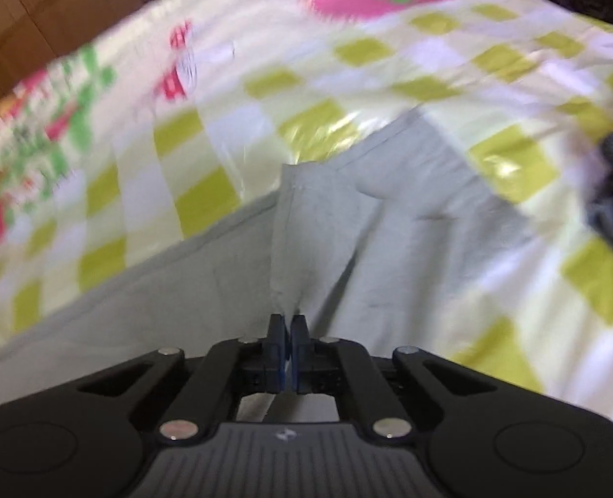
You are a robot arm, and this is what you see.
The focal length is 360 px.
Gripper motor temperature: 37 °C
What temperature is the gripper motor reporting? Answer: The gripper motor is reporting 37 °C.
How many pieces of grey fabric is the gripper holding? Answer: Just one
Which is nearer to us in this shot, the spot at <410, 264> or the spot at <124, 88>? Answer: the spot at <410, 264>
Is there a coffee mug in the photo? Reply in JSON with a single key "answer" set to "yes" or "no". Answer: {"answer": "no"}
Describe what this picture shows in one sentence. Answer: A black gripper is pinching a piece of grey fabric above a patterned cloth with yellow-green and white checks.
